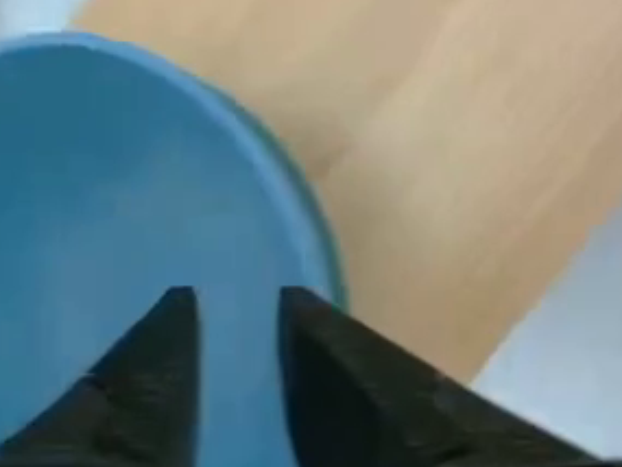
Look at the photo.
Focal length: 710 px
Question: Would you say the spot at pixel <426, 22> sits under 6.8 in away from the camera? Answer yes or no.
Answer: no

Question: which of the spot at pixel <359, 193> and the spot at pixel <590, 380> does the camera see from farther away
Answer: The spot at pixel <590, 380> lies farther out.

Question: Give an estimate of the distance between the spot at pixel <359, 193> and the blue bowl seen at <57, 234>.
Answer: Just about 4.3 in.

